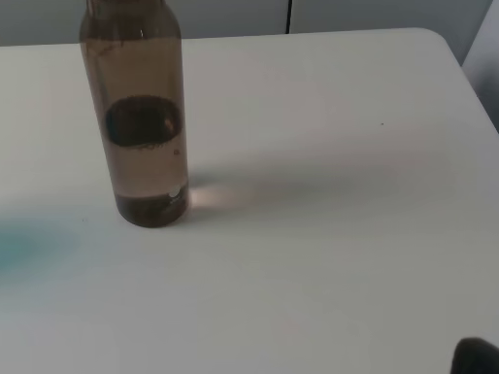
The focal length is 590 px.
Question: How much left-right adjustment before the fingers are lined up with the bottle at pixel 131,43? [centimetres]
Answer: Should be 4 centimetres left.

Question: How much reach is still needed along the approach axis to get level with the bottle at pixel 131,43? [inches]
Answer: The bottle at pixel 131,43 is 11 inches ahead.

